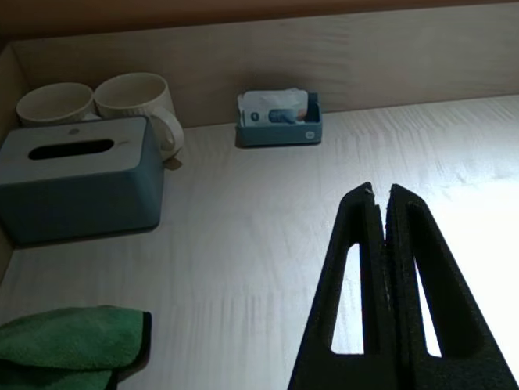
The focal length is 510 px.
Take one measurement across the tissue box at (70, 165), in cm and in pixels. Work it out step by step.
True span: about 13.1 cm
Edge pixels: (65, 124), (79, 239)
Apparent span = sqrt((79 - 65)^2 + (239 - 124)^2) = 116 px
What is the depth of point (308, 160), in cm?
68.4
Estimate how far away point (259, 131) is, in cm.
69.0
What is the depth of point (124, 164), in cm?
52.7
